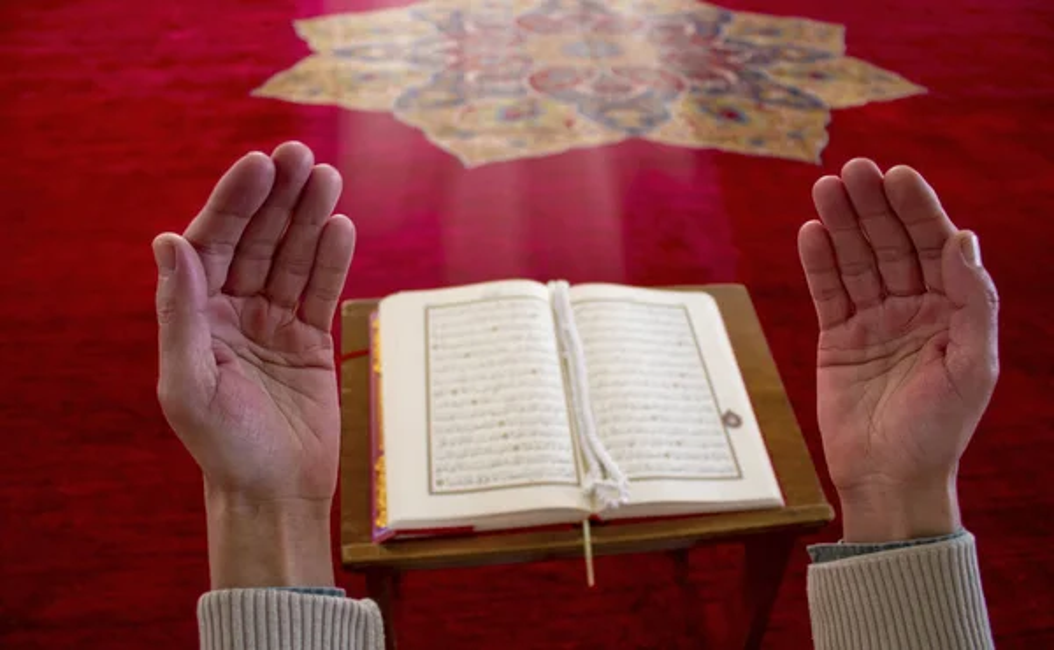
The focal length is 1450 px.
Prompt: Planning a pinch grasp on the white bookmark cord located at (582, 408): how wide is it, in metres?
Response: 0.012

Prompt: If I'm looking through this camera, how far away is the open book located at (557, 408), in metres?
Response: 1.065

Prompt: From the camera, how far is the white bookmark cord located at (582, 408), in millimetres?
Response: 1067

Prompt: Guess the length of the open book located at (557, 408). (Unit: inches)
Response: 11.0

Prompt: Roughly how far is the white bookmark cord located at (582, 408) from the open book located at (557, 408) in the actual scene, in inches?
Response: 0.7

